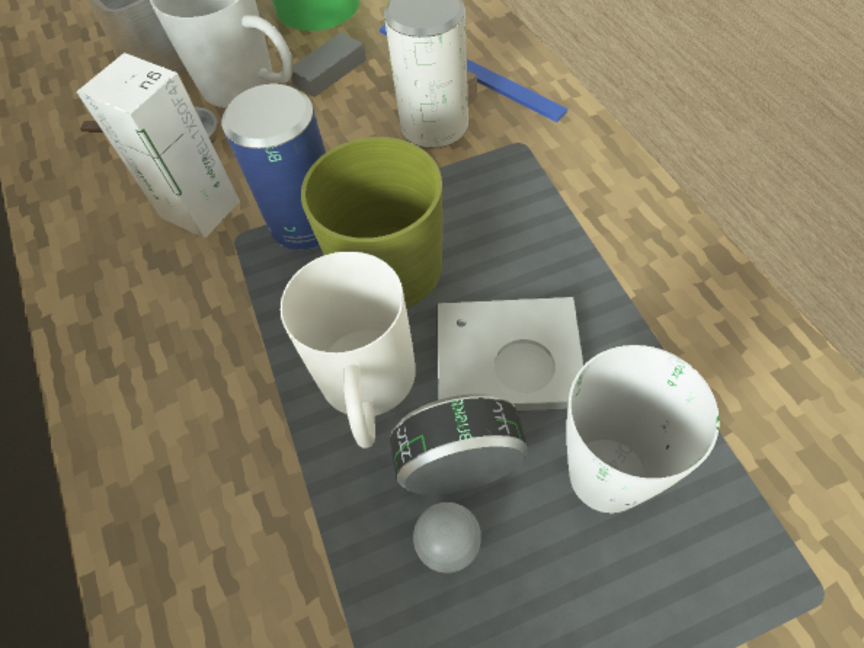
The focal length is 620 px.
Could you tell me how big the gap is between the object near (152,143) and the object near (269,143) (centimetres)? about 3.9 centimetres
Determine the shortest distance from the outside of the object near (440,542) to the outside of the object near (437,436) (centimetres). about 1.0 centimetres
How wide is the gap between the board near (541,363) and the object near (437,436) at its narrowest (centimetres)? about 2.0 centimetres
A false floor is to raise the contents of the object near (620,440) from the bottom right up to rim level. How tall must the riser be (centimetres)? about 10.9 centimetres
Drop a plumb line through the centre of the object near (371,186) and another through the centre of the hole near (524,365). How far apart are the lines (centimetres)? about 14.9 centimetres
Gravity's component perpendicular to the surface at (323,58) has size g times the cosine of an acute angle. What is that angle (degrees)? about 1 degree
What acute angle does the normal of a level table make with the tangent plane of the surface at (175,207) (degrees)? about 0 degrees
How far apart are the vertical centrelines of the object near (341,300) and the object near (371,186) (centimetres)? about 10.0 centimetres
